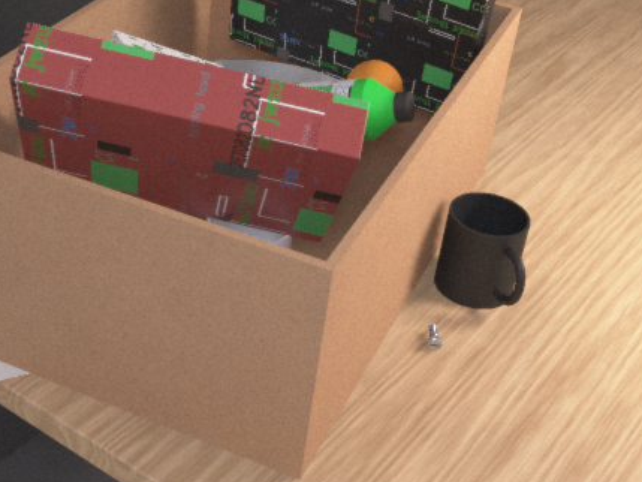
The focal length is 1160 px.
From the camera, how far is point column 101, row 178?
[A] 108.9 cm
[B] 220.7 cm
[A] 108.9 cm
So how far is the mug at column 482, row 258 from point column 428, row 274?
[A] 2.8 cm
[B] 4.2 cm
[C] 9.2 cm
[D] 6.2 cm
[C] 9.2 cm
Work out how far the mug at column 482, row 258 is from the camera's viewpoint.
[A] 251.6 cm
[B] 55.9 cm
[C] 118.6 cm
[C] 118.6 cm
